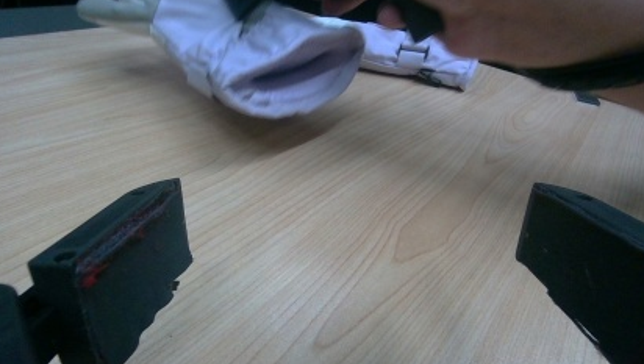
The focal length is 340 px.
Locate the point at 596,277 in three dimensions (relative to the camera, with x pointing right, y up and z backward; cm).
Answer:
(5.5, -1.9, -6.7)

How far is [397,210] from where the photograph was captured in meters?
0.198

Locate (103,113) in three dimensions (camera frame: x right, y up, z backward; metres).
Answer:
(-0.166, 0.052, -0.256)

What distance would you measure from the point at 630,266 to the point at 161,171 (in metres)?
0.212

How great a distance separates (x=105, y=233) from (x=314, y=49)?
0.183m

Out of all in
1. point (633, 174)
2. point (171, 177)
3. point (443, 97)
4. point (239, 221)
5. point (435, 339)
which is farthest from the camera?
point (443, 97)

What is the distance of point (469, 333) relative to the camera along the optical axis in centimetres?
13.9

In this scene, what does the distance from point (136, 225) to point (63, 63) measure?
0.358m

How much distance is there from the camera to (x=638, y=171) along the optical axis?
25.5cm

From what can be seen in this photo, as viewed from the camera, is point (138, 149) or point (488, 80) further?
point (488, 80)

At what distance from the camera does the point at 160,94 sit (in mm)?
291

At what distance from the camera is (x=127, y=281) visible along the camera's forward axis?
0.067m

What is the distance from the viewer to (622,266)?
0.062 m

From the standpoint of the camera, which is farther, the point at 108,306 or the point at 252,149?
the point at 252,149

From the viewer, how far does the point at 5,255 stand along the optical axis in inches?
5.81

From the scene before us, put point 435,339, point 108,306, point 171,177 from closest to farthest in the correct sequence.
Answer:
1. point 108,306
2. point 435,339
3. point 171,177

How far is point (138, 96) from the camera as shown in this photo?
28.5cm

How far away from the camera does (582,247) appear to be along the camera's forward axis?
7.0 cm

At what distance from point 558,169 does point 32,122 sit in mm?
381

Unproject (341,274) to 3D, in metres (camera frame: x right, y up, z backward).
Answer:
(0.009, -0.043, -0.157)

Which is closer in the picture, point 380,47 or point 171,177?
point 171,177

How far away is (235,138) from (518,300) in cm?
19.7

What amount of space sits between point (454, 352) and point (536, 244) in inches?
2.76
